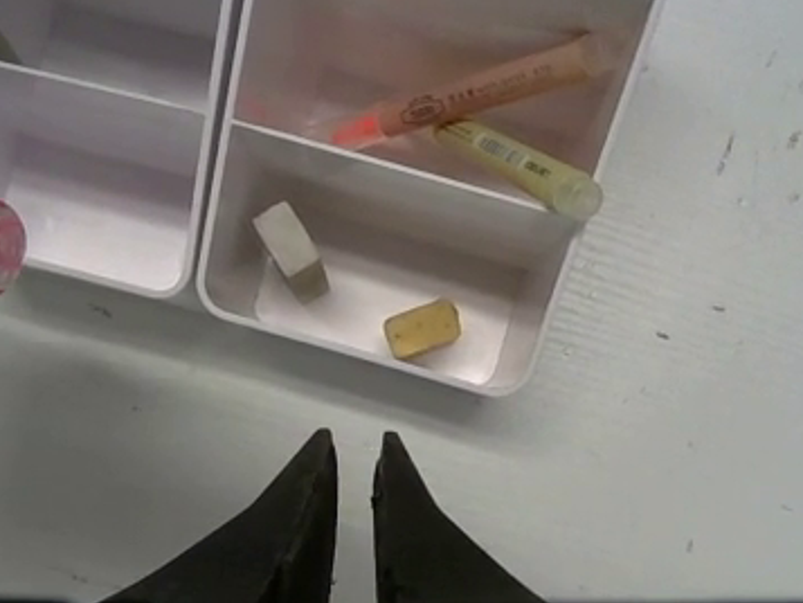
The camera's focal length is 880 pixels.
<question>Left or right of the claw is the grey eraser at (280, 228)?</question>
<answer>left</answer>
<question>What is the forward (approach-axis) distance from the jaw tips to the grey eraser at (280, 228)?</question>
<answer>10.8 centimeters</answer>
